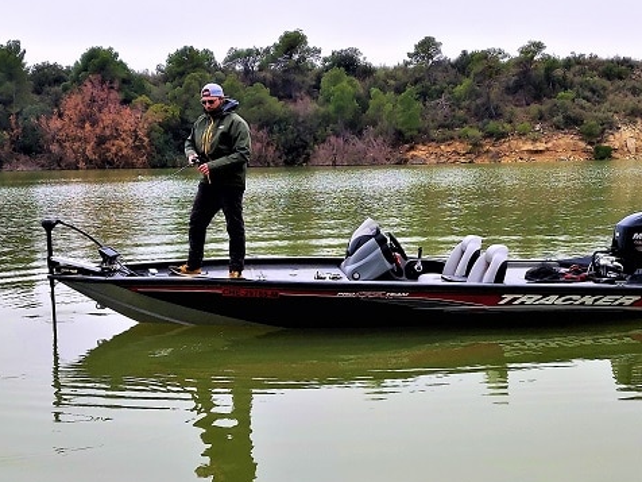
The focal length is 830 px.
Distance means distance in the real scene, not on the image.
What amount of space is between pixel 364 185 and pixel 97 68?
4324 cm

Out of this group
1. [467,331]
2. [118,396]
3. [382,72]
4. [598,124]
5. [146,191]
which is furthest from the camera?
[382,72]

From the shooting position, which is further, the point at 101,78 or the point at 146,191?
the point at 101,78

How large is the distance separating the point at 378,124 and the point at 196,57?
62.6ft

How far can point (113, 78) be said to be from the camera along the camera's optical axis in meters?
68.8

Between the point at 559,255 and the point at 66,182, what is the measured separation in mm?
32074

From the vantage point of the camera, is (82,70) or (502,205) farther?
(82,70)

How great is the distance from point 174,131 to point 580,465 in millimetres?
63196

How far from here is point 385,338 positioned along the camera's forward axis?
7.86 m

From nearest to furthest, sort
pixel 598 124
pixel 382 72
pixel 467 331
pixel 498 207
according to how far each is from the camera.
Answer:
pixel 467 331 → pixel 498 207 → pixel 598 124 → pixel 382 72

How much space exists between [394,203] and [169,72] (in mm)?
54709

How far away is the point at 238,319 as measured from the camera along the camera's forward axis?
26.2ft

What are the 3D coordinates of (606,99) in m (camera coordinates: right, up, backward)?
(23.88, 11.85, -68.35)

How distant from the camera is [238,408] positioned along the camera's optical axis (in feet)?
19.9

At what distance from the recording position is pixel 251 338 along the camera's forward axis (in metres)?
7.99

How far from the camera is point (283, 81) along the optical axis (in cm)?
7568

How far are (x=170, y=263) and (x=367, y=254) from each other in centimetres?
214

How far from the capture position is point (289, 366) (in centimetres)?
705

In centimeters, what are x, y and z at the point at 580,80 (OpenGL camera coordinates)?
(2242, 1386, -7054)

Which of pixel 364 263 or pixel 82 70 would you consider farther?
pixel 82 70

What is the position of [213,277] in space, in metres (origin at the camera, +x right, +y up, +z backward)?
(-1.04, -0.35, -8.10)

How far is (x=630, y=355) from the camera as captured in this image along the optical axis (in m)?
7.24

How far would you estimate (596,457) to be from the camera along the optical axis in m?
4.94
